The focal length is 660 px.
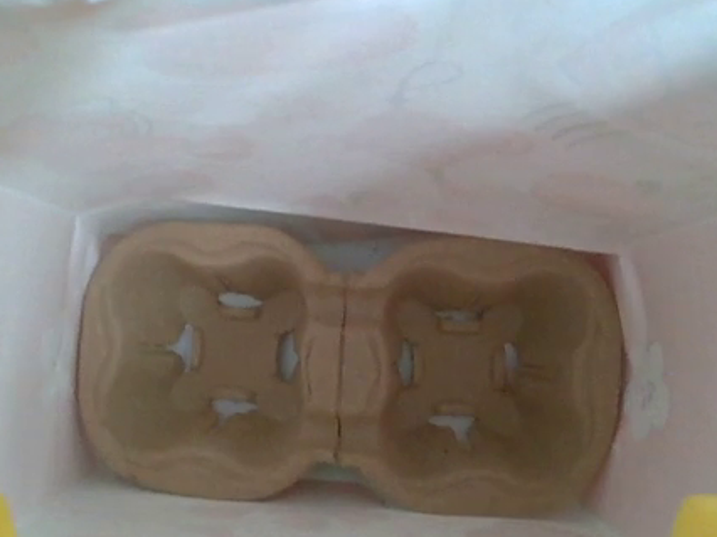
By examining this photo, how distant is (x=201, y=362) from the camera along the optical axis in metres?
0.302

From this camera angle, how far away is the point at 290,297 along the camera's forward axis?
0.982 feet

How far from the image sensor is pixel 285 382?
302 millimetres

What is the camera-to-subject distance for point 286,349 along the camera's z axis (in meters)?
0.302

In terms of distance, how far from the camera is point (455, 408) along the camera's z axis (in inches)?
11.85

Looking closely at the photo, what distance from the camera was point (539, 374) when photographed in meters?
0.293

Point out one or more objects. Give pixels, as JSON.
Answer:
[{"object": "cup carrier", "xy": [340, 381]}]

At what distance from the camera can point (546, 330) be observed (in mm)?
290
